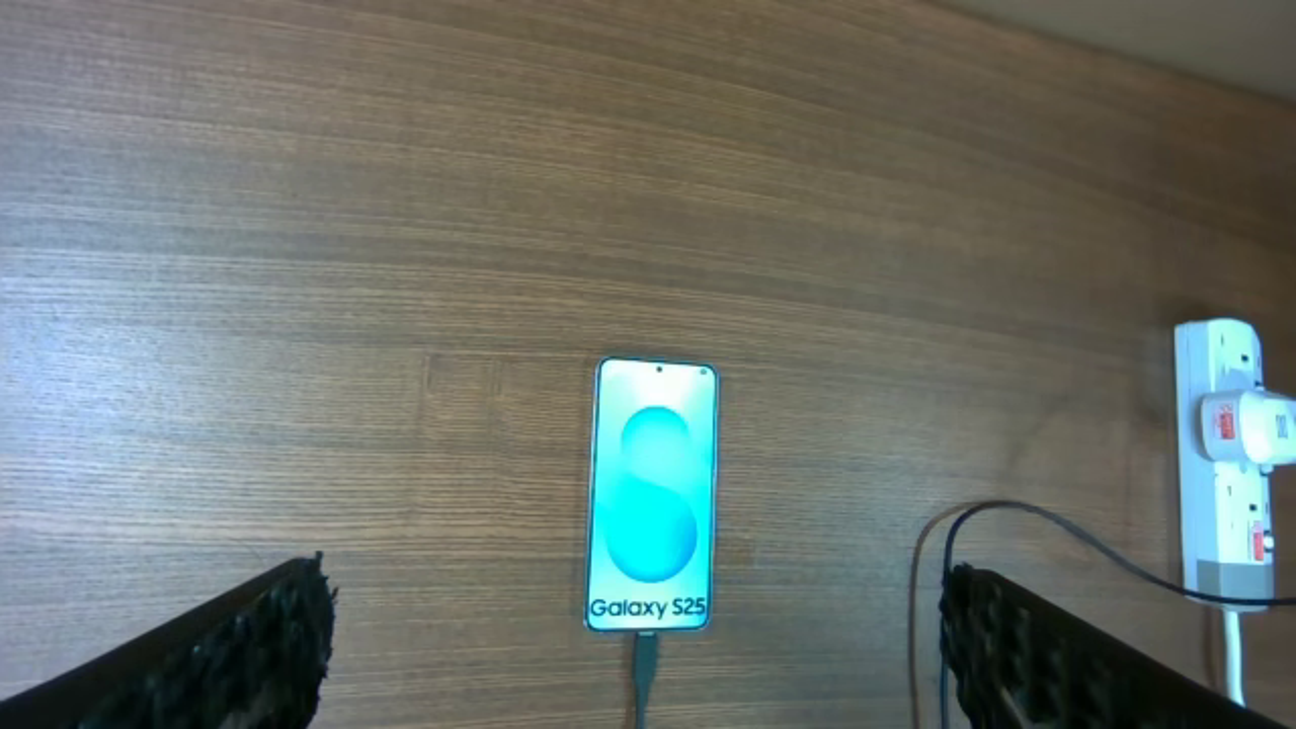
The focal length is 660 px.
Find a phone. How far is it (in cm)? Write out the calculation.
Pixel: (651, 553)
Endpoints: (647, 630), (656, 363)
Apparent span = sqrt((656 - 647)^2 + (630 - 363)^2) = 267 px
Physical span: about 14.4 cm
Distance = focal length * physical span / apparent span = 660 * 14.4 / 267 = 35.6 cm
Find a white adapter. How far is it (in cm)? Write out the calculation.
Pixel: (1230, 426)
Endpoints: (1232, 320), (1241, 595)
Apparent span = sqrt((1241 - 1232)^2 + (595 - 320)^2) = 275 px
Physical span: about 19.6 cm
Distance = focal length * physical span / apparent span = 660 * 19.6 / 275 = 47.0 cm
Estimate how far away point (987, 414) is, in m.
0.439
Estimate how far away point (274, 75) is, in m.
0.340
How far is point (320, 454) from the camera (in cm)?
32.4
